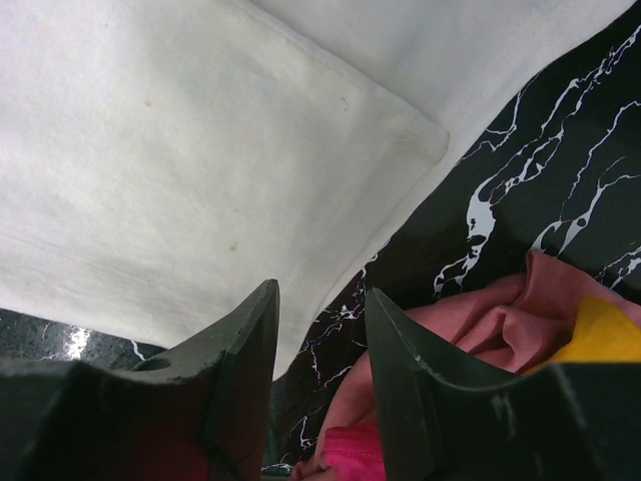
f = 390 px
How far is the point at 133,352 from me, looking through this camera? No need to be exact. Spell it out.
one hundred eighty-nine millimetres
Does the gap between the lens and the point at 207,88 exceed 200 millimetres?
no
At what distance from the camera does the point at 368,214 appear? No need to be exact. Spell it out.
one hundred sixty-eight millimetres
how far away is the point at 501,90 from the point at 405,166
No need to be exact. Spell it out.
forty-seven millimetres
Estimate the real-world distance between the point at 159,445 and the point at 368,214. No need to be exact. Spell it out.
one hundred twenty-nine millimetres
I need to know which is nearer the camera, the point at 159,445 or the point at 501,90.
the point at 159,445
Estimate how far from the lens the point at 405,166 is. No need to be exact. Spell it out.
one hundred fifty-nine millimetres
